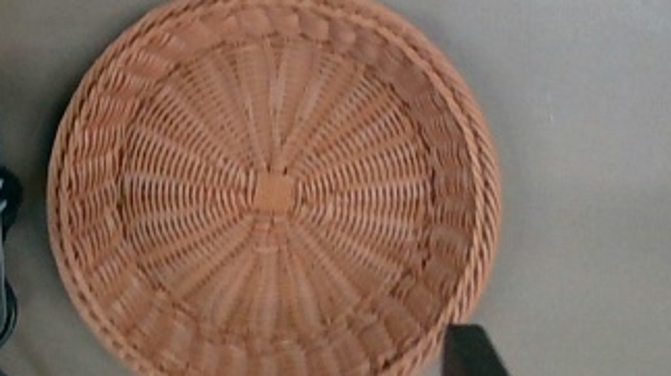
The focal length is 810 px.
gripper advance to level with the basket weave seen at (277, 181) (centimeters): 38
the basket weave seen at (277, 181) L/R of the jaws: right
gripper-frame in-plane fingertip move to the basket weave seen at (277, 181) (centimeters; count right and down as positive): 2, 8
